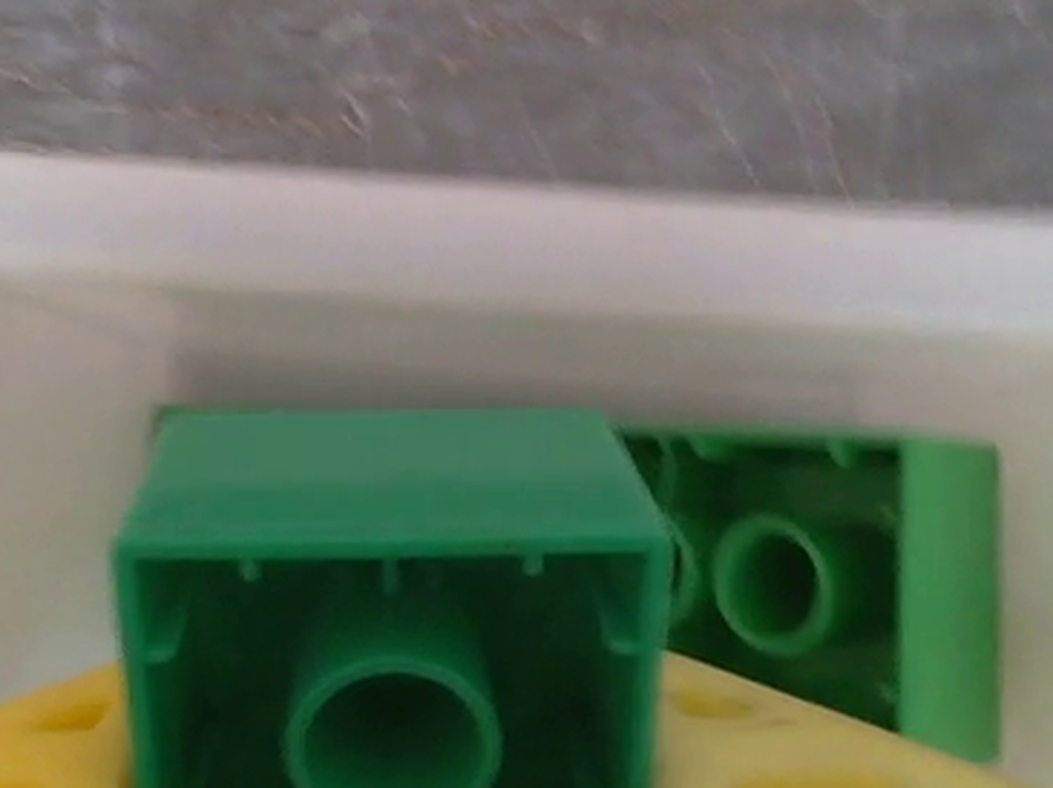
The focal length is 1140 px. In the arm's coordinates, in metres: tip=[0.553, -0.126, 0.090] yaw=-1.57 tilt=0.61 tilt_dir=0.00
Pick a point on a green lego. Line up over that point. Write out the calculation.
Green lego: at (389, 665)
Where the gripper would land: (394, 712)
Offset right in the image ≈ 0.000 m
Offset up in the image ≈ 0.009 m
Image right, in the arm's axes = (cos(yaw), sin(yaw)) = (cos(-1.57), sin(-1.57)) = (0.001, -1.000)
Image up, in the arm's axes = (-sin(yaw), cos(yaw)) = (1.000, 0.001)
Move = offset right × image right + offset up × image up = 0.000 × (0.001, -1.000) + 0.009 × (1.000, 0.001) = (0.009, 0.000) m
Goal = tip + move = (0.553, -0.126) + (0.009, 0.000) = (0.562, -0.126) m
Length of the move = √(0.009² + 0.000²) = 0.009 m
Lined up already (within 0.02 m)? 0.009 < 0.02, so yes
